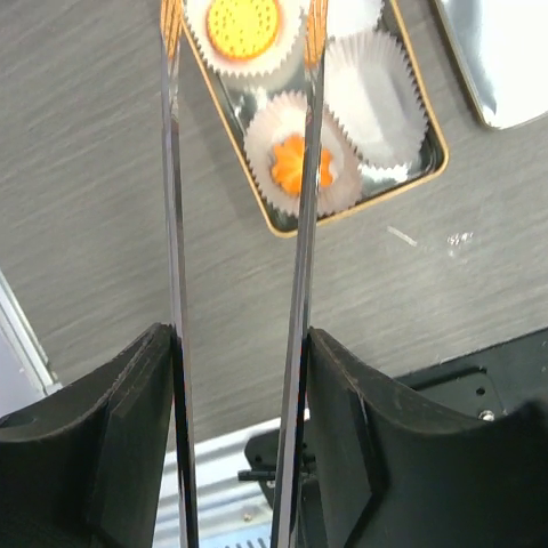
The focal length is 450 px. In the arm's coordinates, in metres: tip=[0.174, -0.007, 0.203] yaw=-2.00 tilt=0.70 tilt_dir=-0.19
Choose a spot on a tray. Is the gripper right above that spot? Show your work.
Tray: at (236, 105)
Where the gripper would land: (291, 249)
Offset right in the picture ≈ -0.041 m
Offset up in the picture ≈ 0.103 m
Picture right, in the arm's axes = (cos(yaw), sin(yaw)) = (cos(-2.00), sin(-2.00)) = (-0.416, -0.909)
Picture up, in the arm's axes = (-sin(yaw), cos(yaw)) = (0.909, -0.416)
Move = offset right × picture right + offset up × picture up = -0.041 × (-0.416, -0.909) + 0.103 × (0.909, -0.416) = (0.111, -0.006) m
Target = tip + move = (0.174, -0.007) + (0.111, -0.006) = (0.285, -0.013) m
Length of the move = √(0.111² + (-0.006)²) = 0.111 m
Lined up (within 0.02 m)? 0.111 ≥ 0.02, so no
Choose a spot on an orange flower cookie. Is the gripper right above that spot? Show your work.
Orange flower cookie: at (243, 27)
Where the gripper would land: (291, 249)
Offset right in the picture ≈ -0.032 m
Offset up in the picture ≈ 0.150 m
Picture right, in the arm's axes = (cos(yaw), sin(yaw)) = (cos(-2.00), sin(-2.00)) = (-0.416, -0.909)
Picture up, in the arm's axes = (-sin(yaw), cos(yaw)) = (0.909, -0.416)
Move = offset right × picture right + offset up × picture up = -0.032 × (-0.416, -0.909) + 0.150 × (0.909, -0.416) = (0.150, -0.033) m
Target = tip + move = (0.174, -0.007) + (0.150, -0.033) = (0.324, -0.040) m
Length of the move = √(0.150² + (-0.033)²) = 0.154 m
Lined up (within 0.02 m)? 0.154 ≥ 0.02, so no
